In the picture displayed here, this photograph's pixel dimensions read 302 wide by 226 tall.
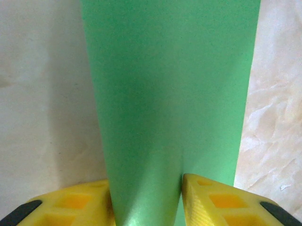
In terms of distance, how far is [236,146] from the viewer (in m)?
0.096

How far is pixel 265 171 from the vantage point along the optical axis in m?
0.121

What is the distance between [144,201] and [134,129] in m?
0.031

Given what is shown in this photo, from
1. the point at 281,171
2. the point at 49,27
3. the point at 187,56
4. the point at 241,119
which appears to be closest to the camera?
the point at 49,27

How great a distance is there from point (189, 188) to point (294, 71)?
0.085 metres

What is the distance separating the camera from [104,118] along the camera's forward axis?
62 millimetres

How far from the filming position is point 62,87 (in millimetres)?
54

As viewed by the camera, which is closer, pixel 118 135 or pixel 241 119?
pixel 118 135

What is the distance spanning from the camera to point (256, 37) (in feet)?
0.257

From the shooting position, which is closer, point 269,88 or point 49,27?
point 49,27

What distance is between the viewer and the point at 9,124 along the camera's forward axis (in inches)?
2.03

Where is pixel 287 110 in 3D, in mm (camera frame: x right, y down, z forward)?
(83, -2, 109)

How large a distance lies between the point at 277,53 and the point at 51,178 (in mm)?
110

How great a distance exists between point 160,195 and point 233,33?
0.238ft

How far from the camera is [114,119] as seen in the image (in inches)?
2.47

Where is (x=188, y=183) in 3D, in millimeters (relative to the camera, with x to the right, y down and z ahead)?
(17, 29, 80)

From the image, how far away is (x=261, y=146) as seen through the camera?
0.111 metres
